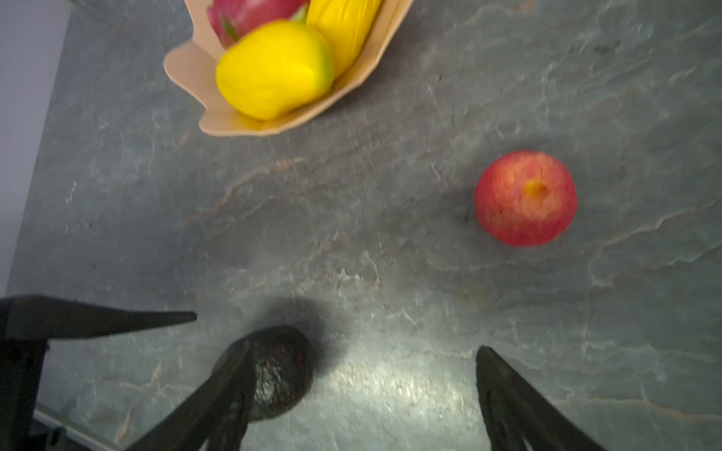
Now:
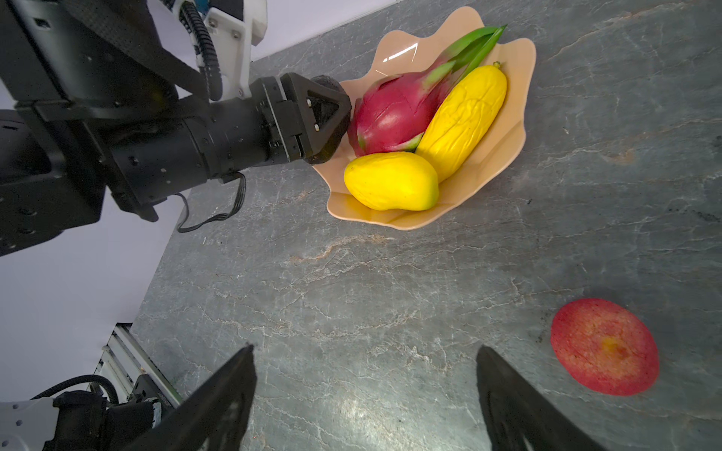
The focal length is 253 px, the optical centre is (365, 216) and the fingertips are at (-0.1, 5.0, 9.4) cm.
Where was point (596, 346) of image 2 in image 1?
[519, 192]
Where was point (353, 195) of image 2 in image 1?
[236, 106]
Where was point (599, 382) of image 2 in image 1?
[525, 231]
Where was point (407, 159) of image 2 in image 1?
[283, 25]
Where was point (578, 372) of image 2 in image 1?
[505, 229]
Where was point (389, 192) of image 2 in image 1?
[270, 76]
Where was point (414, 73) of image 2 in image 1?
out of view
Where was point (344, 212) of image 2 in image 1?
[226, 128]
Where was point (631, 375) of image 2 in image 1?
[554, 211]
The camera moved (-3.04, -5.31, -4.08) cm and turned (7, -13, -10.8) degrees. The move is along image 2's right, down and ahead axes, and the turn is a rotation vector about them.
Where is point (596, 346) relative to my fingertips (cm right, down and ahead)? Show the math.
Same point in image 1: (519, 192)
Lens distortion: small, but non-square pixels can throw off triangulation
Estimated depth ≈ 15.6 cm
Right of the camera ≈ 14.3 cm
Down from the camera ≈ 7.5 cm
Offset = (right, down, depth) - fingertips = (14.3, 7.5, 15.6) - (-0.1, 5.0, 9.4) = (14.4, 2.5, 6.2) cm
Between the fingers? no
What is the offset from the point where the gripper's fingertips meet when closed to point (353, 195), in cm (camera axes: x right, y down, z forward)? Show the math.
Same point in image 1: (236, 106)
Lens distortion: small
Corrected for the turn = (236, 106) rotated by (-7, 13, 10.8) degrees = (323, 133)
Shift in y = 133 - 195 = -62 px
Pixels from centre = 133 - 216 = -83 px
Depth = (focal length × move down - pixels from centre × move ahead) / shift = (253 × (-5.31) - (-83) × (-4.08)) / (-62) = (-1343.43 - 338.64) / (-62) = -1682.07 / (-62) = 27.1 cm
Right of the camera ≈ -1.2 cm
Down from the camera ≈ -2.1 cm
Offset = (right, down, depth) - fingertips = (-1.2, -2.1, 27.1) - (-0.1, 5.0, 9.4) = (-1.1, -7.1, 17.7) cm
Between the fingers? no
